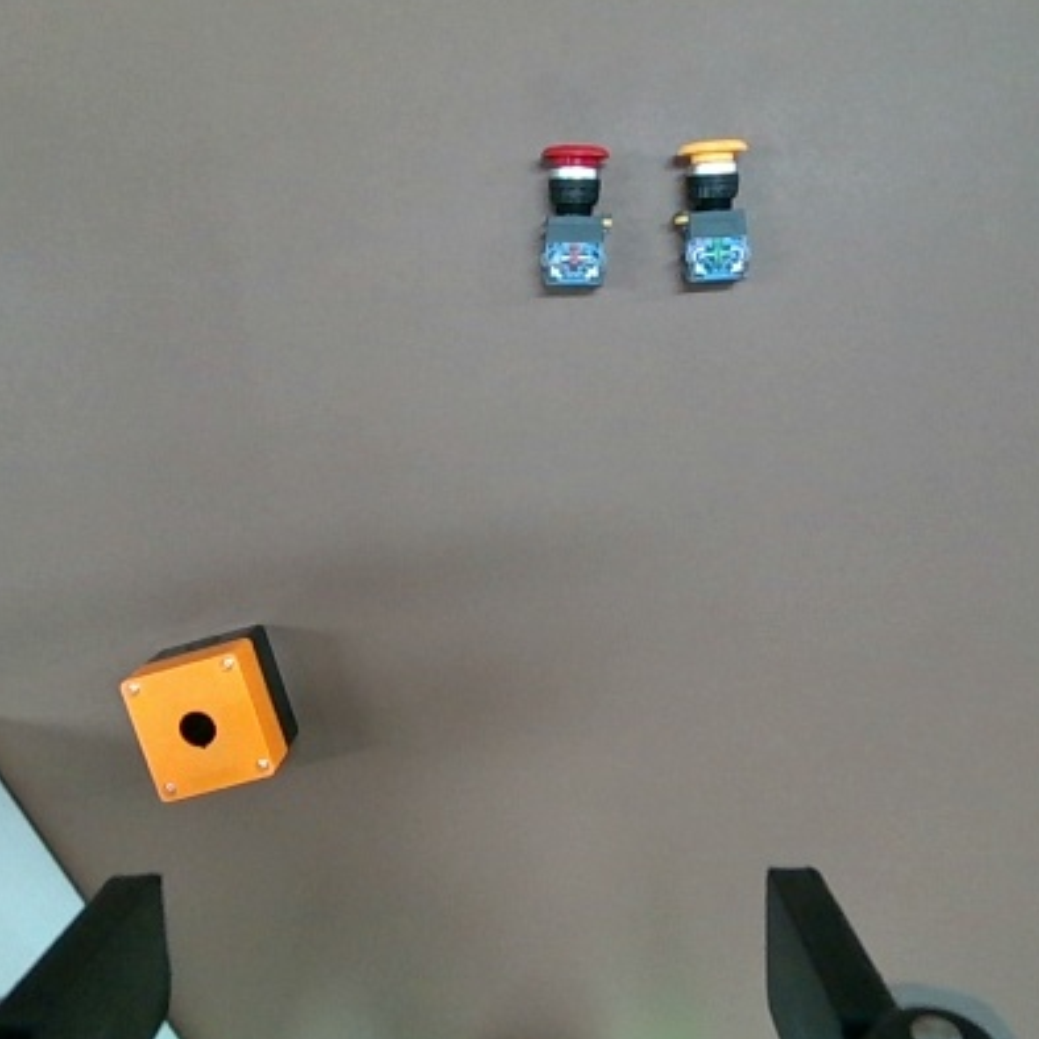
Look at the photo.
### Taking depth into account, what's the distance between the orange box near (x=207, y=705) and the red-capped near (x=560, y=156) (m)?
around 0.370 meters

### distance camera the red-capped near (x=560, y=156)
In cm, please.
around 56.8 centimeters

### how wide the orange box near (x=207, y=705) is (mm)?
around 86 millimeters

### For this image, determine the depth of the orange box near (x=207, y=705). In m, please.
around 0.587 meters

